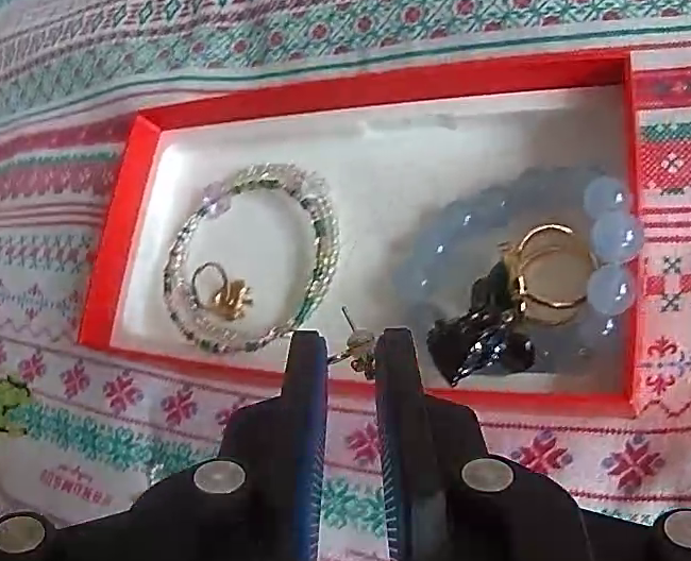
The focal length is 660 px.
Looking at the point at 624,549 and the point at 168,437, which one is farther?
the point at 168,437

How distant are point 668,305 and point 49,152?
32.0 cm

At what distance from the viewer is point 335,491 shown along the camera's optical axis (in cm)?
22.4

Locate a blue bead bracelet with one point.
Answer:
(563, 255)

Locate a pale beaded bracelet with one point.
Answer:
(266, 255)

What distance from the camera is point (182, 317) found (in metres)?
0.230

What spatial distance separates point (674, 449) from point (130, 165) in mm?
218

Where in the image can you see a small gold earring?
(358,347)

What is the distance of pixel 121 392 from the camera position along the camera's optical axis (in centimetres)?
27.5

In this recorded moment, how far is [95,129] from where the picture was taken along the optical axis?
0.331 meters

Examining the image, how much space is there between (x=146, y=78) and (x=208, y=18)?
1.73 inches

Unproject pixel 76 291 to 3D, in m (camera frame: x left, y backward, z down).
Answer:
(0.128, -0.295, 0.008)

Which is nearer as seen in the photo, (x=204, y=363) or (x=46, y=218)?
(x=204, y=363)

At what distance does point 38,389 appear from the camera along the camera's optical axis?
0.291 meters

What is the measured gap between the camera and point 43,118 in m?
0.363

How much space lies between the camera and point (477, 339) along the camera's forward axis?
0.161 meters

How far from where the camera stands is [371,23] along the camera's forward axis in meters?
0.260

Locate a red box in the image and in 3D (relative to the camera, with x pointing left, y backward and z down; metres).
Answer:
(108, 247), at (0.089, -0.237, -0.011)

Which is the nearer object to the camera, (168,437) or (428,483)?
(428,483)

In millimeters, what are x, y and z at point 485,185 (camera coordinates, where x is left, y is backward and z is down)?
(-42, -194, -28)

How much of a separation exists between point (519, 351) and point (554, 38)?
128 mm
